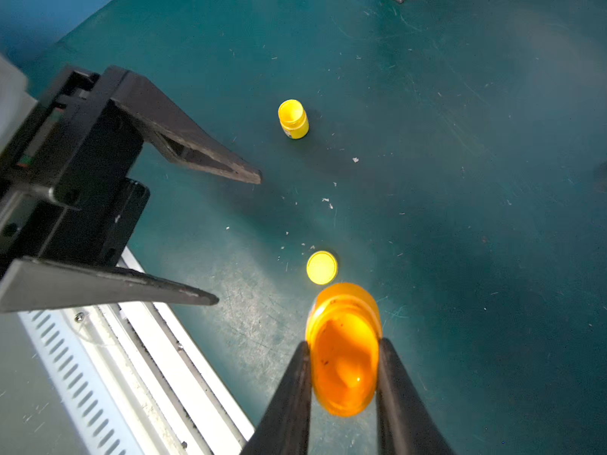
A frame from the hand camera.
Operator: What's the minimum gripper opening that fits around the yellow jar at x=344, y=321?
A) 4.6 cm
B) 2.4 cm
Robot: B
